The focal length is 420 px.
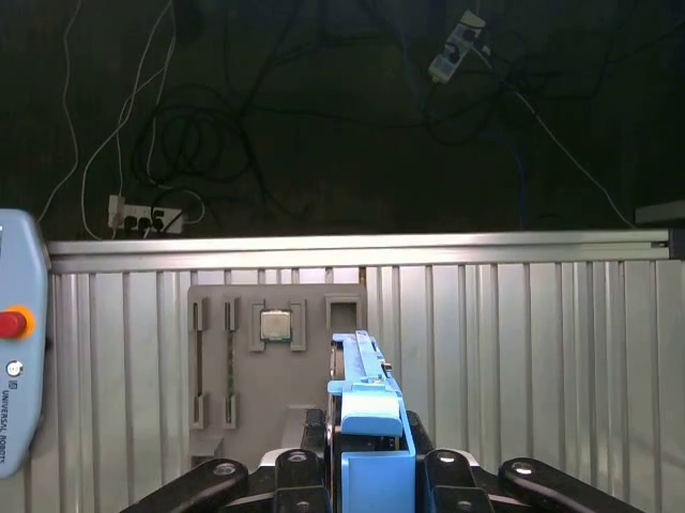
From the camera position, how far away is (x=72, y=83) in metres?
1.307

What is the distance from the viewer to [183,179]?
1310 millimetres

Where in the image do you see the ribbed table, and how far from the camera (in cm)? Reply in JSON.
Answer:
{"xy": [535, 352], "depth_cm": 50.7}

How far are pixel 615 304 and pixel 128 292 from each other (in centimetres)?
58.4

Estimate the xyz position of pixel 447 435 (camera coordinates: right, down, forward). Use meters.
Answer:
(0.126, 0.207, 0.502)

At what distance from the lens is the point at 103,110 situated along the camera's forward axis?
1.307m

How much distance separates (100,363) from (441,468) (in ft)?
1.626

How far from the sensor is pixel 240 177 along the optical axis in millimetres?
1313

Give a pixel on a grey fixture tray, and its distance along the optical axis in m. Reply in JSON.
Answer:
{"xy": [215, 362], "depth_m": 0.484}

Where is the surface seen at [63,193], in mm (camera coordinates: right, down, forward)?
(-869, -213, 1306)

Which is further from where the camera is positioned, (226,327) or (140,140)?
(140,140)

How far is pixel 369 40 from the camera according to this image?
1.313m

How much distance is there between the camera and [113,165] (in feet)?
4.288

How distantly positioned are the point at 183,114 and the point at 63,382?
103.0 centimetres

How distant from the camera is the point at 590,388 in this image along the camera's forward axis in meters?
0.509

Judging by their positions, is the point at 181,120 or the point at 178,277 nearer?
the point at 178,277

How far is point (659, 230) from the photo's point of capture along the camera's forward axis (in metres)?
0.511

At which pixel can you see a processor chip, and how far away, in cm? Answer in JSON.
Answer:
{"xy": [275, 325], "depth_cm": 47.8}

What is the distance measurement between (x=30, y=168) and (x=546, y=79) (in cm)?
164.7

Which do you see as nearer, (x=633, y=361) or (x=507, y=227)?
(x=633, y=361)
